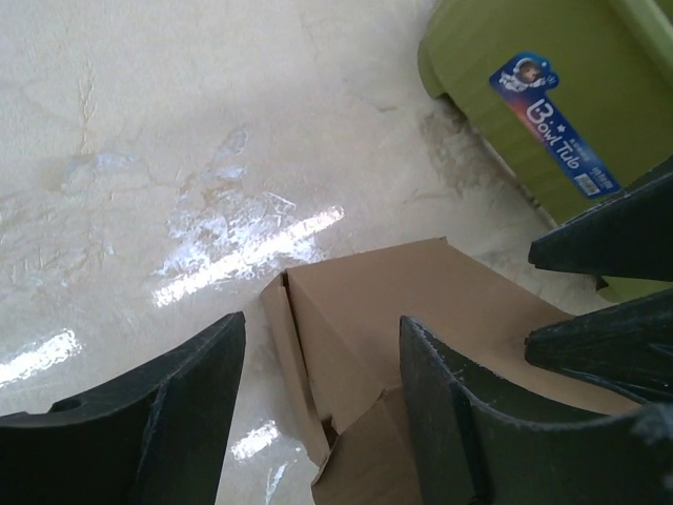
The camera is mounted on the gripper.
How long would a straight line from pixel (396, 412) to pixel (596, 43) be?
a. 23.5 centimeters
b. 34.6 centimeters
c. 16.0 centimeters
a

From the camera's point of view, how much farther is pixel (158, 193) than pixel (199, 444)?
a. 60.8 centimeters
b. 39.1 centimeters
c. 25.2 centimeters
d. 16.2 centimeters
d

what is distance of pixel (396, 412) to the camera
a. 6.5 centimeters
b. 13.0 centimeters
b

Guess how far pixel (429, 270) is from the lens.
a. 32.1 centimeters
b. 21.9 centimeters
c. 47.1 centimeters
b

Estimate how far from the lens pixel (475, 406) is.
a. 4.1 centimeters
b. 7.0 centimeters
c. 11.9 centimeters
b

